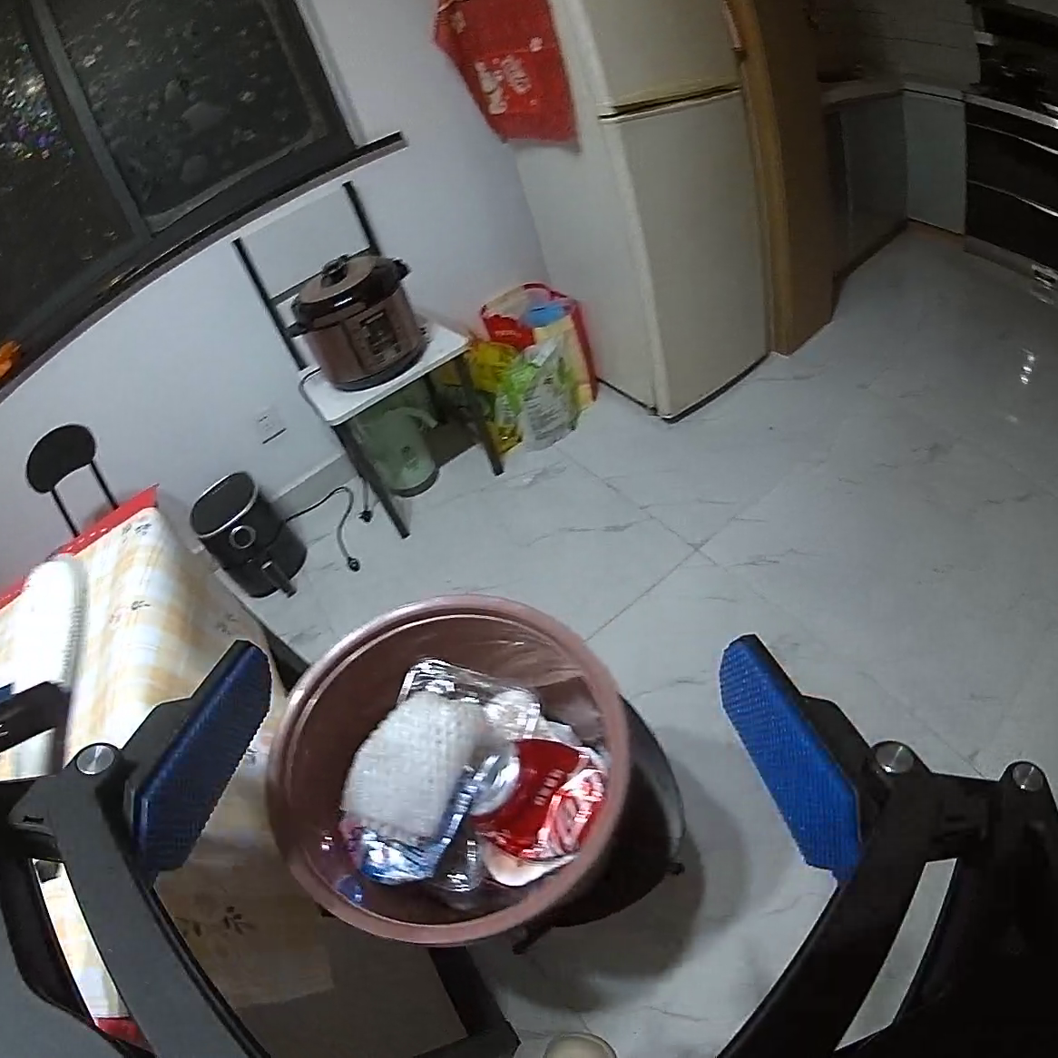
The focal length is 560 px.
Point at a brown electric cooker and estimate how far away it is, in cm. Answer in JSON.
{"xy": [358, 324], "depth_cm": 117.3}
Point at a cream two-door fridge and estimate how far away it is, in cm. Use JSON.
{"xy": [665, 150], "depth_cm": 106.6}
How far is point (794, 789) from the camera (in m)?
0.076
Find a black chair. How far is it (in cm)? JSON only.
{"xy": [63, 469], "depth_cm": 103.7}
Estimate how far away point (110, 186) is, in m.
1.107
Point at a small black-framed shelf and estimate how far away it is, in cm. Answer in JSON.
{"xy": [395, 386], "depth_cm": 127.9}
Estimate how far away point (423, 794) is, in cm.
34.5
